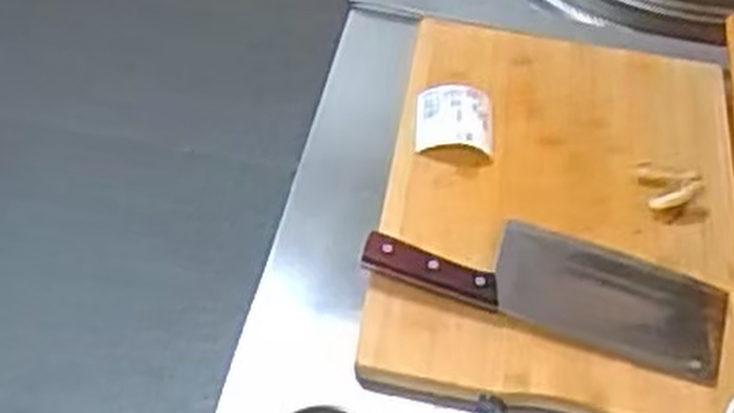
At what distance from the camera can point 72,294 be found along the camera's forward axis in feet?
6.121

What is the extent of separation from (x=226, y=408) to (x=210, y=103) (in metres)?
1.312

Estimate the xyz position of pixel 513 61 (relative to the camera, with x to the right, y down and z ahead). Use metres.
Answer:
(0.139, -0.138, 1.031)

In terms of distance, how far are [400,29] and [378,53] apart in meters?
0.042

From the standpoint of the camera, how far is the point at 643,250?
91.8 centimetres

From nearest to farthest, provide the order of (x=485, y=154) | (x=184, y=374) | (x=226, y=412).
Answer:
(x=226, y=412) → (x=485, y=154) → (x=184, y=374)

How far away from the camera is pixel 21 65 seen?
2206 mm

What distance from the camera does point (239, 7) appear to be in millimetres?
2188

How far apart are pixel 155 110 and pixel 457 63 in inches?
48.96

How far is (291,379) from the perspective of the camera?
3.063ft

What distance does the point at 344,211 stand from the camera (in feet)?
3.318

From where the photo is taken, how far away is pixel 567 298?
91.4cm

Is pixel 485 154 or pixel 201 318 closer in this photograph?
pixel 485 154

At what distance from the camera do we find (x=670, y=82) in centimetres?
102.3

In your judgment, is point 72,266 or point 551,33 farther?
point 72,266

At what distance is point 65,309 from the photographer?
1.853 meters

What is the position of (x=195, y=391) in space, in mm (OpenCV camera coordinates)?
(-271, 289, 1729)

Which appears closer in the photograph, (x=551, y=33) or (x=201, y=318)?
(x=551, y=33)

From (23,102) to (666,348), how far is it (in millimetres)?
1615

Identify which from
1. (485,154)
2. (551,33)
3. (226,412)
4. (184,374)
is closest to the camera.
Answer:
(226,412)

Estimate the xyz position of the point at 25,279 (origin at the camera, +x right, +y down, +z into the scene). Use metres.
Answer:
(-0.595, 0.125, 1.887)

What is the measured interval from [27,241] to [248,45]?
56.8 cm

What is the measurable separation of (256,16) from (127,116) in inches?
12.85
